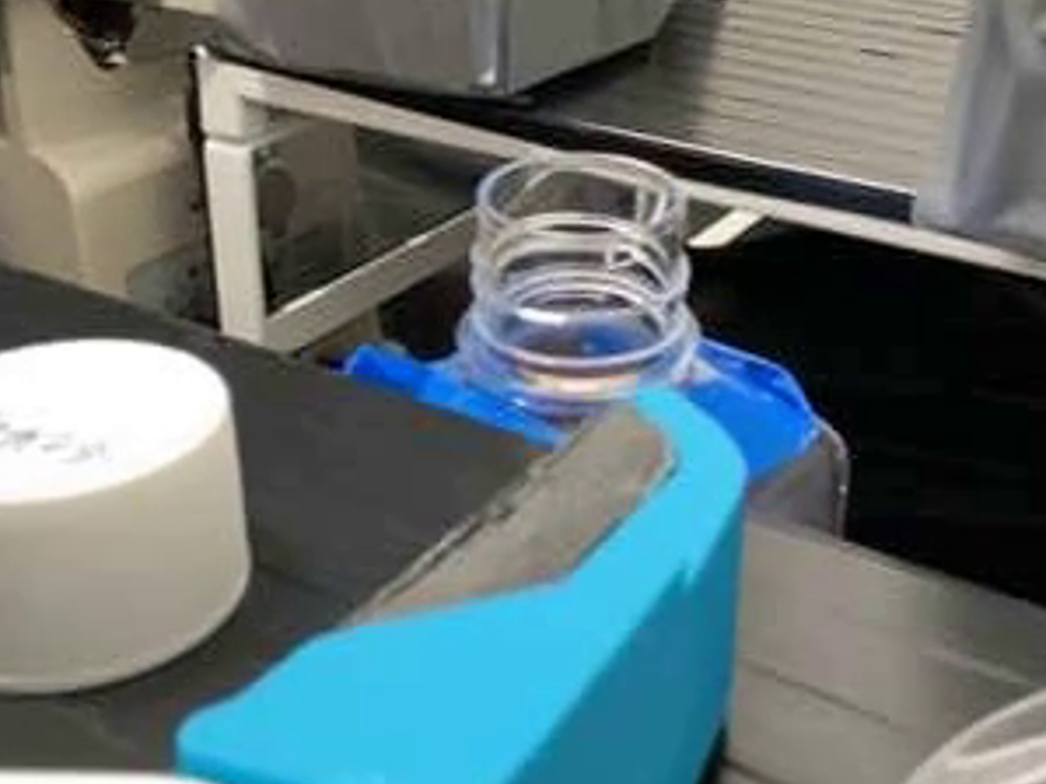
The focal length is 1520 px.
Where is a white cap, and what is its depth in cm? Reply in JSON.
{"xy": [57, 481], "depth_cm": 16.5}
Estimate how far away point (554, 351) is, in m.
0.245
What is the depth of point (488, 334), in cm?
24.6
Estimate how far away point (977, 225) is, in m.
0.284
